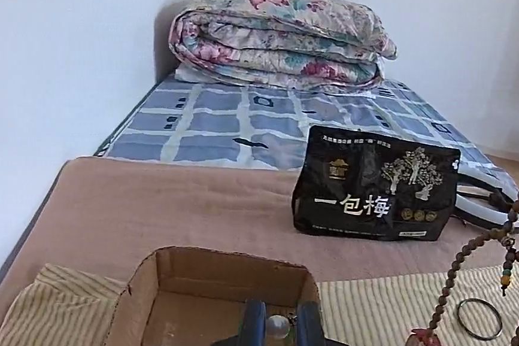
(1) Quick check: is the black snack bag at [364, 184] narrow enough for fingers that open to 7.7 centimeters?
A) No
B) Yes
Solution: A
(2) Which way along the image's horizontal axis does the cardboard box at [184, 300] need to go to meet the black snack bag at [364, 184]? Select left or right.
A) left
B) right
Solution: B
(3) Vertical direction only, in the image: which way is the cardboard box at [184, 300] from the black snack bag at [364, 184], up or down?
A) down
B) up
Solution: A
